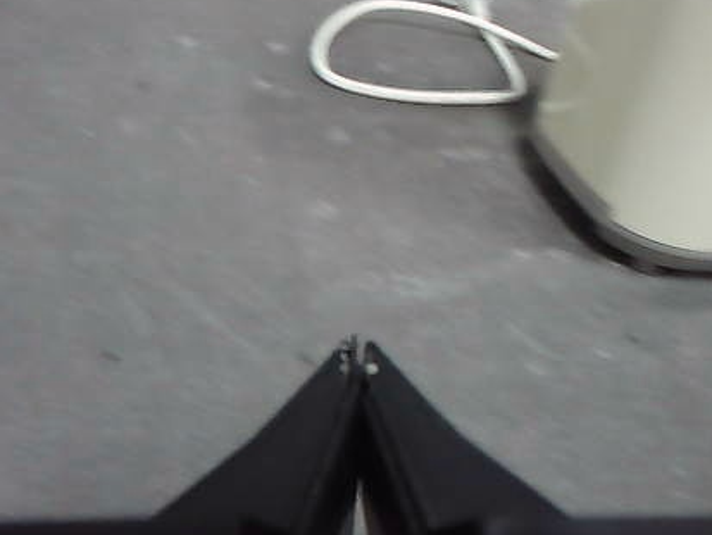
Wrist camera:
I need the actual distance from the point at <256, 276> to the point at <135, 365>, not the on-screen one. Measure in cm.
7.2 centimetres
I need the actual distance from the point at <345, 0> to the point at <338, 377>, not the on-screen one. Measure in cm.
61.3 centimetres
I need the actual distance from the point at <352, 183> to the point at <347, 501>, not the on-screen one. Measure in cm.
31.4 centimetres
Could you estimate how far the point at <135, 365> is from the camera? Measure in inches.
11.6 inches
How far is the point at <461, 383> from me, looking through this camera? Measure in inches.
12.2 inches
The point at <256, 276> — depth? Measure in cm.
34.7 centimetres
